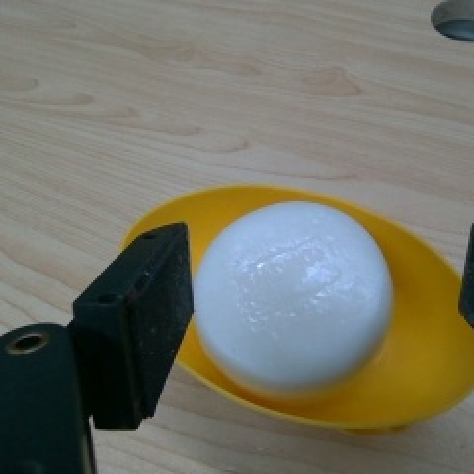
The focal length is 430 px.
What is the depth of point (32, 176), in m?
0.253
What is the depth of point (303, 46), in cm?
28.8
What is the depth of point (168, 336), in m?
0.084
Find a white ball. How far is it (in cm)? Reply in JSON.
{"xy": [295, 297], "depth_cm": 13.2}
